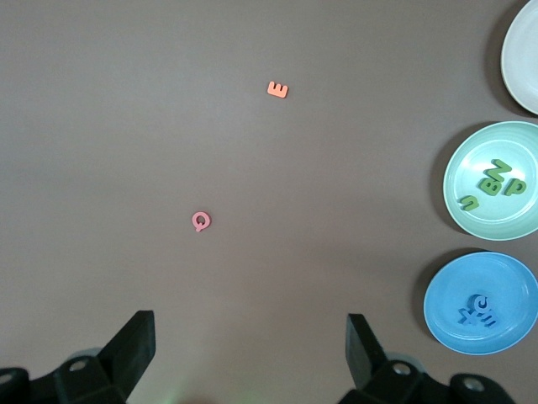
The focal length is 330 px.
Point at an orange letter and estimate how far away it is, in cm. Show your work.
Position in the image: (277, 89)
Opposite edges: (267, 87), (287, 92)
Size in the image = √((287 − 267)² + (92 − 87)²) = 21 px
Physical size ≈ 3.4 cm
Depth = focal length × physical size ÷ size in the image = 330 × 3.4 ÷ 21 = 53.4 cm
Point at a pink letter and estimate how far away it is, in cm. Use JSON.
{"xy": [200, 220], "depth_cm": 60.6}
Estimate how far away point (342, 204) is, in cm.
58.4
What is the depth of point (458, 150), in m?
0.526
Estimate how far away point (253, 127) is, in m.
0.571
